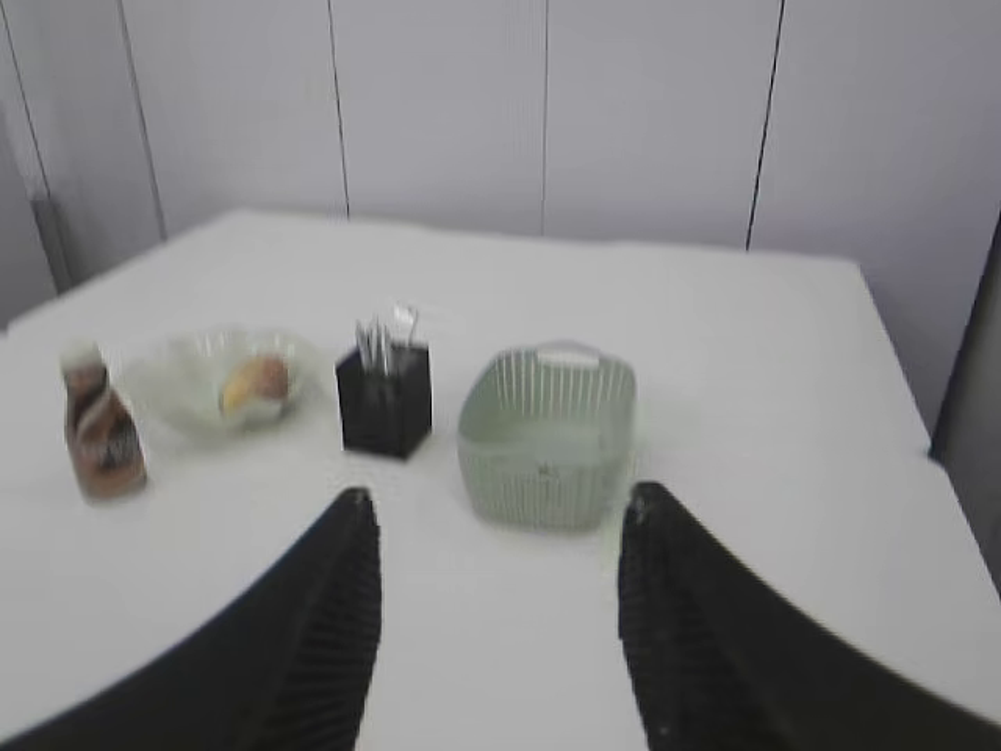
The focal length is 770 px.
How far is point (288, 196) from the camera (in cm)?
160.0
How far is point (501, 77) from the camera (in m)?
1.372
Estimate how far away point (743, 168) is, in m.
1.335
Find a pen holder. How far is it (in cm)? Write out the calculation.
Position in the image: (383, 407)
Edge pixels: (340, 405), (430, 400)
Size in pixels = √((430 − 340)² + (405 − 400)²) = 90 px
Real size ≈ 9.5 cm
Depth = focal length × real size ÷ size in pixels = 770 × 9.5 ÷ 90 = 81.3 cm
